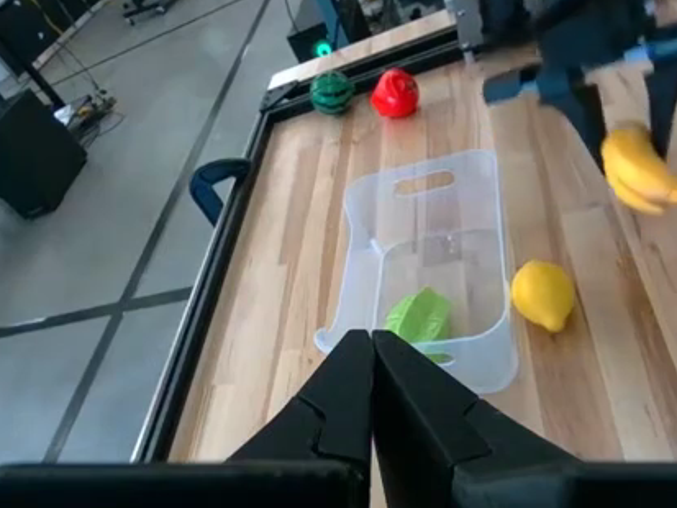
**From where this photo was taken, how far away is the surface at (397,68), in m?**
Maybe 0.777 metres.

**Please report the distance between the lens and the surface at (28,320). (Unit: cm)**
It's about 252.8 centimetres away.

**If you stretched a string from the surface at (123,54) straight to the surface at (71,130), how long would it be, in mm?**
My estimate is 1462 millimetres.

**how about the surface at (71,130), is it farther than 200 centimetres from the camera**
Yes.

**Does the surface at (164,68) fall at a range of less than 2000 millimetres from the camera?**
No.

